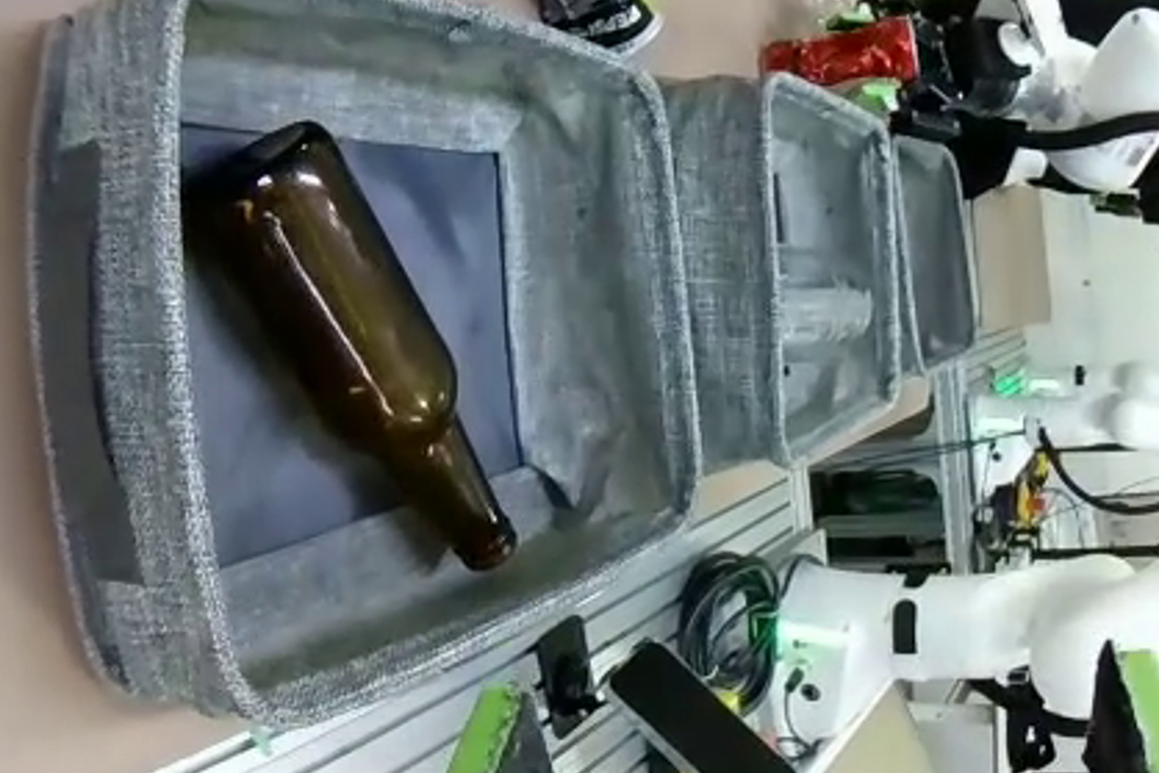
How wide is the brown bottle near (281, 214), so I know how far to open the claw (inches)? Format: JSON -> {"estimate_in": 2.0}
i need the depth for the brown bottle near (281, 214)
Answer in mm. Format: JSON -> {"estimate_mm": 314}
